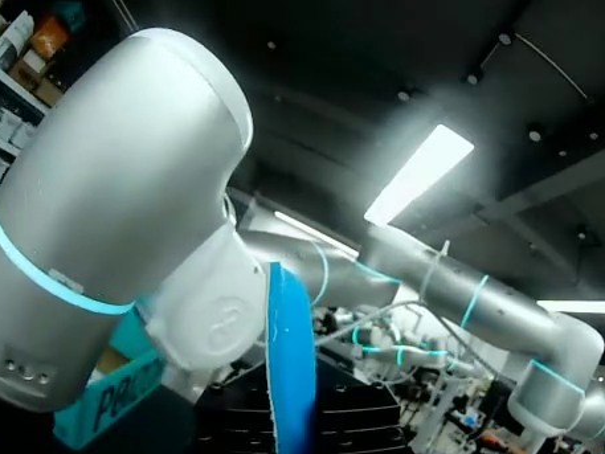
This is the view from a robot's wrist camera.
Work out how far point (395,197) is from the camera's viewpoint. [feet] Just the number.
8.1
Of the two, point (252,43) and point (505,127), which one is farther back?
point (252,43)
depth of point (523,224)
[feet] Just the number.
8.1
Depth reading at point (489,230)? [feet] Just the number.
9.9
